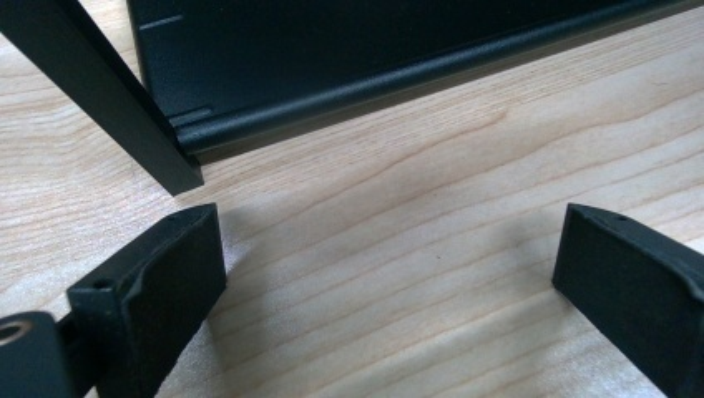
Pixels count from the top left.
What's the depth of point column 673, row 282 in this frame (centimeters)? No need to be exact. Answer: 6 centimeters
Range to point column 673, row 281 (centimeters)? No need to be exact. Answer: 6 centimeters
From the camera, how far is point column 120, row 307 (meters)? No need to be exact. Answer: 0.06 meters
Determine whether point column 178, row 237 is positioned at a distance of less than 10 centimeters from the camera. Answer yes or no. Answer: yes
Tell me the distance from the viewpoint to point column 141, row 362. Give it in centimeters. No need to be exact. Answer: 7 centimeters
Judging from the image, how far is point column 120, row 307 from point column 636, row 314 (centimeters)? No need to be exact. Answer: 10 centimeters
